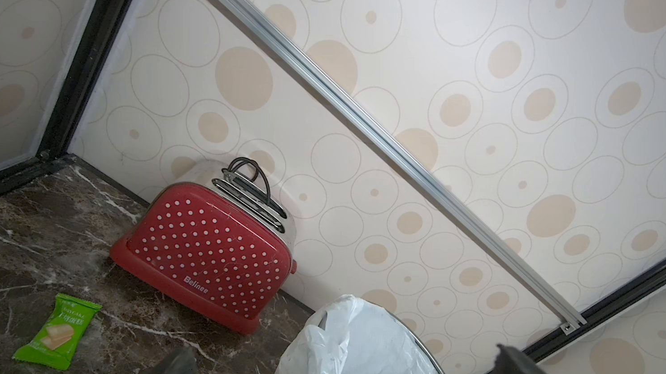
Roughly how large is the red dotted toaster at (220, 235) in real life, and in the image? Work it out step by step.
Physical size: about 24.1 cm
Edge pixels: (159, 194), (284, 279)
Apparent size = sqrt((284 - 159)^2 + (279 - 194)^2) = 151 px
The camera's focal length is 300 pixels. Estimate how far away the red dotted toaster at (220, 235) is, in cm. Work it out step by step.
Depth = focal length * physical size / apparent size = 300 * 24.1 / 151 = 47.9 cm
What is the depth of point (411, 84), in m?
0.56
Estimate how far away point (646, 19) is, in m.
0.52
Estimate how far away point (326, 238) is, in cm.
71.5
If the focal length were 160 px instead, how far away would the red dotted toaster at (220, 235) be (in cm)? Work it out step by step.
Depth = focal length * physical size / apparent size = 160 * 24.1 / 151 = 25.5 cm
